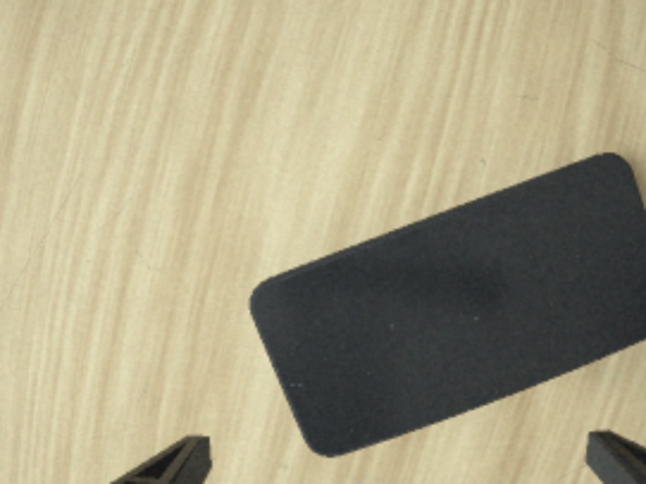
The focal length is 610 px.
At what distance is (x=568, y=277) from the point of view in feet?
0.64

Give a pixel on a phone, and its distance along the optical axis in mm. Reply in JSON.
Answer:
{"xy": [463, 306], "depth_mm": 200}

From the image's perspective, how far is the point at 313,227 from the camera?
0.21 m

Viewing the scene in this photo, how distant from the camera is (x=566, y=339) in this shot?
0.20 meters

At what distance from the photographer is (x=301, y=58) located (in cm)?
20.7

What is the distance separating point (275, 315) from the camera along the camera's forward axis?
0.677ft

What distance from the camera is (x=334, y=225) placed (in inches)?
8.29

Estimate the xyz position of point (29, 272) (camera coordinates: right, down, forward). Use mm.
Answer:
(-117, 11, 223)

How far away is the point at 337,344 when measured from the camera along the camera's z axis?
0.20m

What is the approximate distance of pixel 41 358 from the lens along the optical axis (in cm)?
22.5
